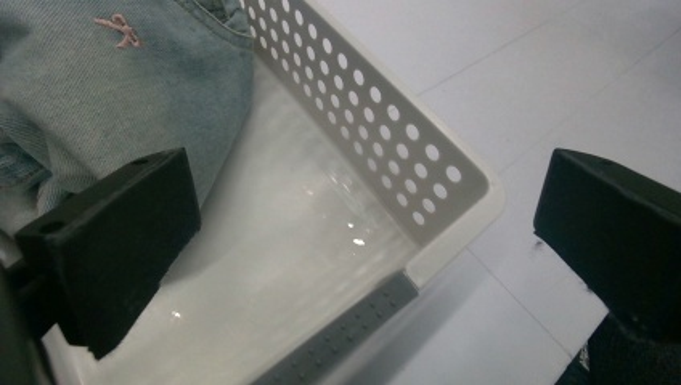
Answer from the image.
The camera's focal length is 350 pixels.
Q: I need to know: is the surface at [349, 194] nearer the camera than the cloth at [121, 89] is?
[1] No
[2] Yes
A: 1
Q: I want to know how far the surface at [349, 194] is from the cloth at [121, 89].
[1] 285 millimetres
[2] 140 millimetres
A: 2
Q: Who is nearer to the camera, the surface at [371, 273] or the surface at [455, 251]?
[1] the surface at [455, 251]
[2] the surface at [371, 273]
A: 1
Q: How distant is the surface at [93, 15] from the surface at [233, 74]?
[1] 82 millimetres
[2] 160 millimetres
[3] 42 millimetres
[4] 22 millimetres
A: 1
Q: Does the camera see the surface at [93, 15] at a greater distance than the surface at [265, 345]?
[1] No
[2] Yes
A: 1
